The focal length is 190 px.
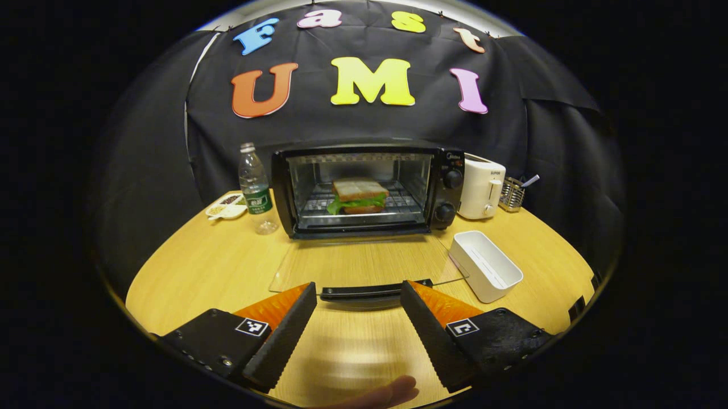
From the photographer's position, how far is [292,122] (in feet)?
1.948

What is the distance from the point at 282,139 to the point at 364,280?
2.114 ft

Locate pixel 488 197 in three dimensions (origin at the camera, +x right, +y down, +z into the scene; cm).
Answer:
(29.4, -2.9, 34.8)

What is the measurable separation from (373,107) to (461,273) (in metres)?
0.677

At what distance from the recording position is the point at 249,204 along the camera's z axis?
0.320 meters

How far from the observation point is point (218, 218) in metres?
0.415

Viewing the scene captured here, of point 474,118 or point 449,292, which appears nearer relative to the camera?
point 449,292

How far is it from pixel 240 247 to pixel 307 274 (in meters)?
0.179

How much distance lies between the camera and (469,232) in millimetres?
289

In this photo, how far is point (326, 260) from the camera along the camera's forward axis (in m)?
0.302

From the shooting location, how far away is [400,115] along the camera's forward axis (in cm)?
62.2

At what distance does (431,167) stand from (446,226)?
0.453 ft

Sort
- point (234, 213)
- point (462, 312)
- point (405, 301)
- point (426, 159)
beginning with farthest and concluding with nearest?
point (234, 213) → point (426, 159) → point (405, 301) → point (462, 312)

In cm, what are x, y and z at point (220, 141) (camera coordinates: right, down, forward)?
(-60.8, -33.1, 56.1)

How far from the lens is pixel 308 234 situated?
333 millimetres

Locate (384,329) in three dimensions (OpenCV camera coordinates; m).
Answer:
(0.029, 0.167, 0.176)

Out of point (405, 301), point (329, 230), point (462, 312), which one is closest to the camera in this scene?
point (462, 312)

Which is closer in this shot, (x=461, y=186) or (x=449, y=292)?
(x=449, y=292)

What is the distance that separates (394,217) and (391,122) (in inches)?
19.54

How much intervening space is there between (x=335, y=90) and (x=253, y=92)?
1.136ft

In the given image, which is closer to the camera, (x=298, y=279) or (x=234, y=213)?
(x=298, y=279)

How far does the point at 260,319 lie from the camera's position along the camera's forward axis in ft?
0.250

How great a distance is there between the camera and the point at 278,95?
529 mm
